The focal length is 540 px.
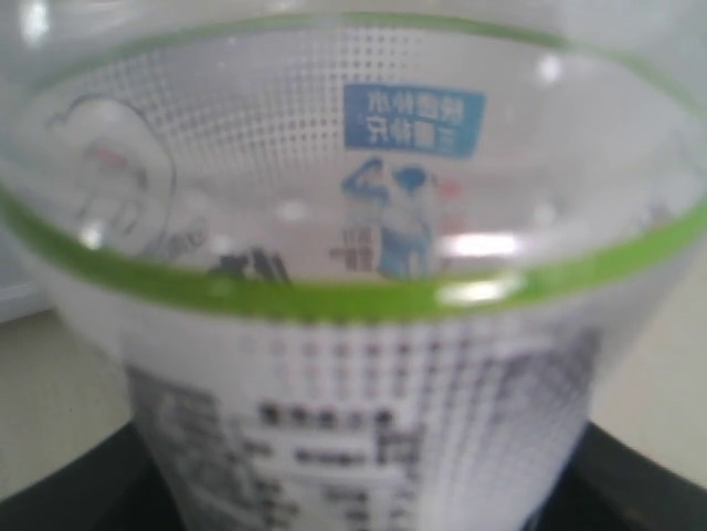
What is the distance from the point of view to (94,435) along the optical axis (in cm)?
16.9

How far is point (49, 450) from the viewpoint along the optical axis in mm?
164

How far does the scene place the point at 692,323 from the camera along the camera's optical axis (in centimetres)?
26.0

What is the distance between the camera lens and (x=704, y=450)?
0.21 m

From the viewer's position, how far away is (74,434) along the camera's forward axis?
16.8cm

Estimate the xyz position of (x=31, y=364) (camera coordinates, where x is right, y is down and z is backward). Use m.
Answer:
(-0.104, 0.040, -0.179)

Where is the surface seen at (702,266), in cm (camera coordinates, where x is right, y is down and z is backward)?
(18.2, 1.3, -28.5)

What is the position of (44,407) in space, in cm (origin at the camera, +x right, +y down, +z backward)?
(-9.6, 5.2, -17.2)

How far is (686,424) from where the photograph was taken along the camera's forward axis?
0.22 metres

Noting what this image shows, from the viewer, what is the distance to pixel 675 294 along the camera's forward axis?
269 mm

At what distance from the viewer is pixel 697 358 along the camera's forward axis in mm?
247

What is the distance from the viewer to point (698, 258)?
0.29m
